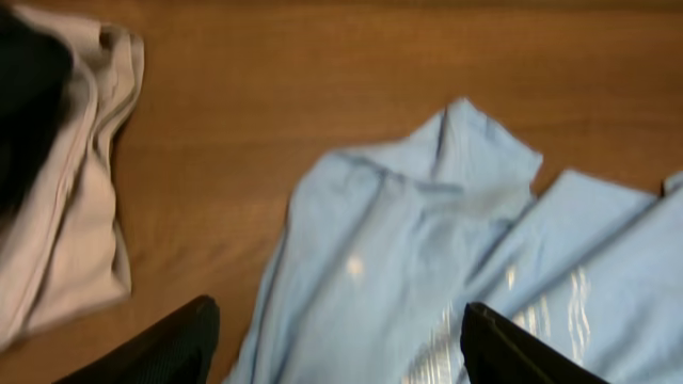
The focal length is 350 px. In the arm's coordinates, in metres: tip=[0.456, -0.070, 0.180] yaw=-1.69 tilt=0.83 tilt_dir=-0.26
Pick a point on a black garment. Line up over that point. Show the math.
Black garment: at (34, 54)
Spot straight below the gripper: (306, 320)
Error right in the picture: about -0.177 m
Error up in the picture: about 0.150 m
Picture right, in the arm's axes = (cos(yaw), sin(yaw)) = (cos(-1.69), sin(-1.69)) = (-0.119, -0.993)
Picture up, in the arm's axes = (-sin(yaw), cos(yaw)) = (0.993, -0.119)
Move = error right * picture right + error up * picture up = -0.177 * (-0.119, -0.993) + 0.150 * (0.993, -0.119) = (0.170, 0.158) m
Target = tip + move = (0.456, -0.070) + (0.170, 0.158) = (0.626, 0.088) m
Distance to move = sqrt(0.170^2 + 0.158^2) = 0.232 m
Lined up already (within 0.02 m)? 0.232 >= 0.02, so no
